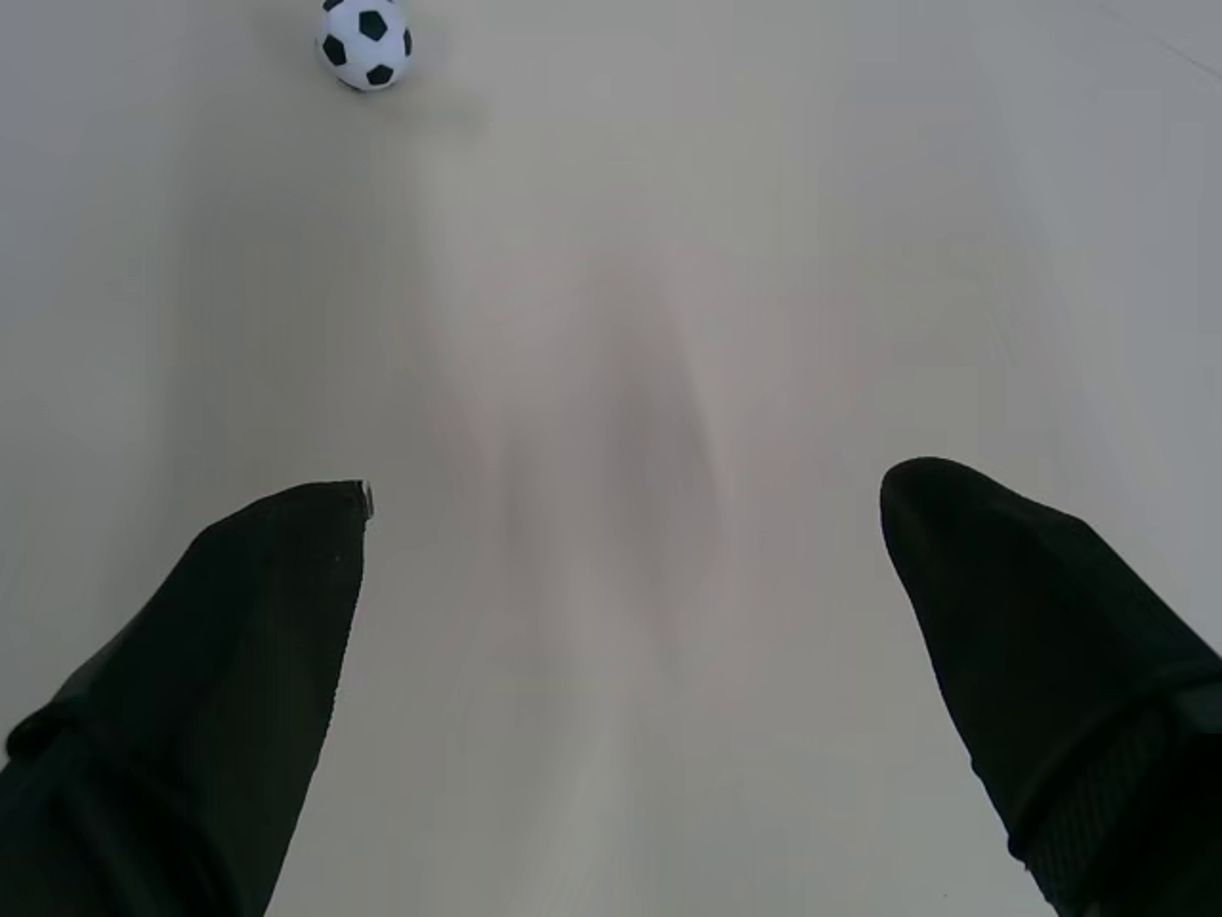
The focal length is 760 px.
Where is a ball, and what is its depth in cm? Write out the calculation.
Pixel: (363, 42)
Edges: (317, 46), (411, 46)
Apparent span = 411 - 317 = 94 px
Actual span ≈ 2.1 cm
Distance from the camera = focal length × actual span / apparent span = 760 × 2.1 / 94 = 17.0 cm
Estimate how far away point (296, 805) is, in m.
0.074
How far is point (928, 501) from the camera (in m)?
0.089
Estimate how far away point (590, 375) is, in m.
0.177
